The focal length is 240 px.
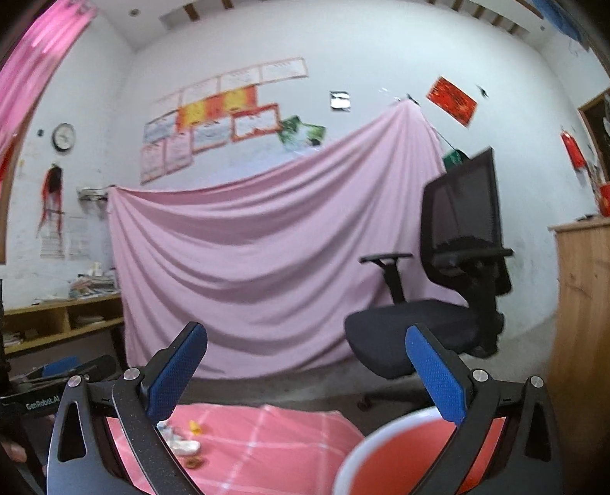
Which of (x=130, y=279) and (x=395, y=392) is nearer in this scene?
(x=395, y=392)

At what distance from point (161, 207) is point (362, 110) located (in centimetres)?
118.6

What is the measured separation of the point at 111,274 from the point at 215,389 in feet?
2.90

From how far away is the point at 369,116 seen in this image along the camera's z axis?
1105 mm

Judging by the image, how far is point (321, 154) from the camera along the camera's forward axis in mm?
1067

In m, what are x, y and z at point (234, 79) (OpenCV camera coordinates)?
(-0.443, -1.070, 1.178)

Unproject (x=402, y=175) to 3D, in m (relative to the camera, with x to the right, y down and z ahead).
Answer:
(0.462, -0.344, 1.020)

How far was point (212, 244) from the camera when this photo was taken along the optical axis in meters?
1.07

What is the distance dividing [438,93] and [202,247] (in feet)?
5.42

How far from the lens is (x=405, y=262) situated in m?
0.96

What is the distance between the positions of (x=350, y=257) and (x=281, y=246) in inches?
11.97

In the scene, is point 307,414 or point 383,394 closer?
point 307,414

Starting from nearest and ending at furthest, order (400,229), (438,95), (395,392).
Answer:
(395,392)
(400,229)
(438,95)

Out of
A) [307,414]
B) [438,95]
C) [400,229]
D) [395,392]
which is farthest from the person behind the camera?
[438,95]

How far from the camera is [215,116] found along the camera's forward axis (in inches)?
45.83

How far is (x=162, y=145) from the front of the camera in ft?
3.86

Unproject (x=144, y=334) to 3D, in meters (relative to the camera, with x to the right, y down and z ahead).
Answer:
(-0.832, 0.443, 0.959)

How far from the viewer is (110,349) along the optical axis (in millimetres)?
1023

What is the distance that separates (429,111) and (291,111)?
802 mm

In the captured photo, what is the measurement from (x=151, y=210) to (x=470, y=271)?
1.36 m

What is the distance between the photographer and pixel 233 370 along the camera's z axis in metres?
0.97

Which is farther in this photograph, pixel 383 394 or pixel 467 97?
pixel 467 97

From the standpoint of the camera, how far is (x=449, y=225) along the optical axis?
72.6 centimetres
